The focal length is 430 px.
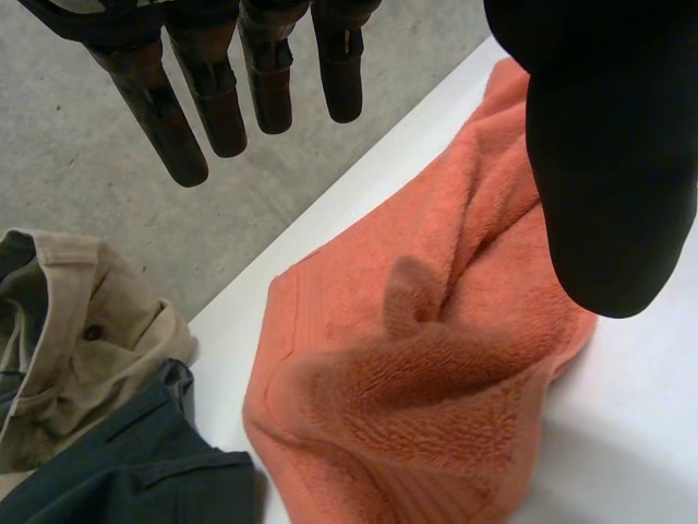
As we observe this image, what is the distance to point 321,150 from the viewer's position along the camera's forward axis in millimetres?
715

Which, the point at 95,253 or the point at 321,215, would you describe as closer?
the point at 95,253

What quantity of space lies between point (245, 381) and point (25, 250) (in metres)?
0.213

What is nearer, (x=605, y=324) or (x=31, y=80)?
(x=605, y=324)

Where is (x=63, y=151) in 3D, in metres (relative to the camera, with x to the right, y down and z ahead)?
(-0.368, -0.147, 0.545)

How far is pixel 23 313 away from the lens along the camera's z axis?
1.252ft

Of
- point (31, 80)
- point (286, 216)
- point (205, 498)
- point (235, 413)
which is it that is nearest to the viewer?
point (205, 498)

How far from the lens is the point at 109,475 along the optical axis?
20.2cm

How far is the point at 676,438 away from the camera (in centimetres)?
14.9

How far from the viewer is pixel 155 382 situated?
14.05 inches

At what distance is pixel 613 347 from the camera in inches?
7.39

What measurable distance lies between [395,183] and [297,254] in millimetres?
151

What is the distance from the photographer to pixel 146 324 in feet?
1.498

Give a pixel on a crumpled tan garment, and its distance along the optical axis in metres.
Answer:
(76, 328), 0.370 metres

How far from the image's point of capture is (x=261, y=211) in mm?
676

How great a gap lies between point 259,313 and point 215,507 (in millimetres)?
267

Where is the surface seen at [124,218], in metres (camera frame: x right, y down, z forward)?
(-0.310, -0.064, 0.587)

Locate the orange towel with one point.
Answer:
[437,370]

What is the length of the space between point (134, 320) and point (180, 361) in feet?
0.220
